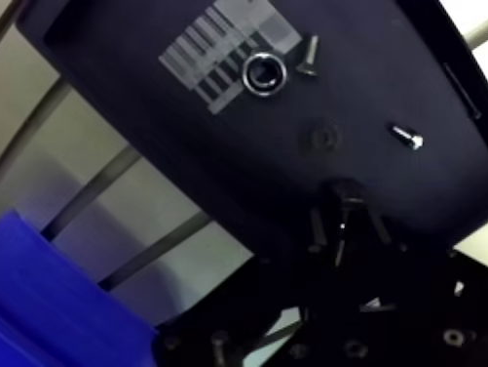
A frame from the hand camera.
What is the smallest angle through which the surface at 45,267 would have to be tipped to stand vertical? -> 1 deg
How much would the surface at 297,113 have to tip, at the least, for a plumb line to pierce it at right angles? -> 1 deg
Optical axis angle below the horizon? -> 62 deg
